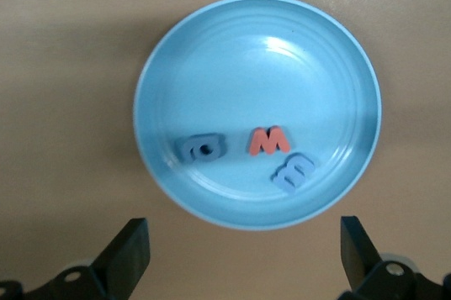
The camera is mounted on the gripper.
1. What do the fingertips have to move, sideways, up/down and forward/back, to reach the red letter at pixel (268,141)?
1.4 cm right, then 1.2 cm up, then 12.1 cm forward
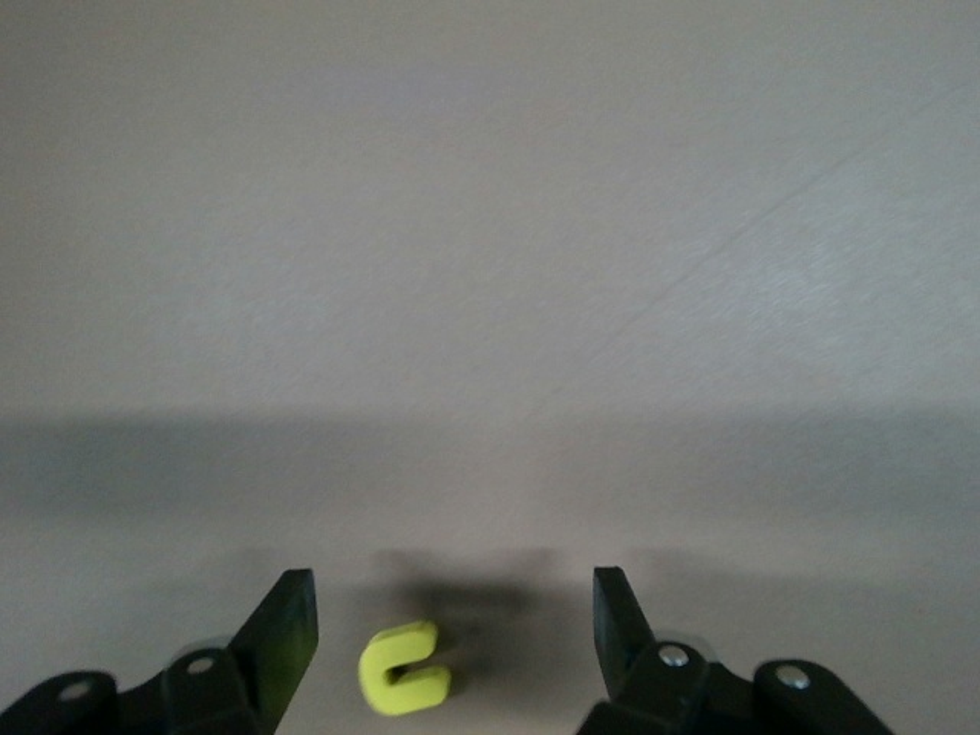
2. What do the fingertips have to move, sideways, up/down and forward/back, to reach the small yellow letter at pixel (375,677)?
2.4 cm left, then 3.4 cm down, then 1.0 cm forward
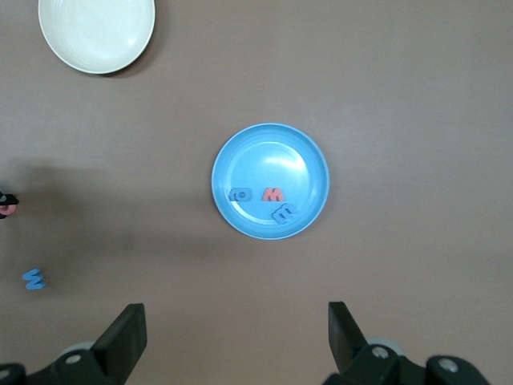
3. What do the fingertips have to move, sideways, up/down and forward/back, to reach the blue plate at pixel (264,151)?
2.6 cm right, then 8.8 cm up, then 39.0 cm forward
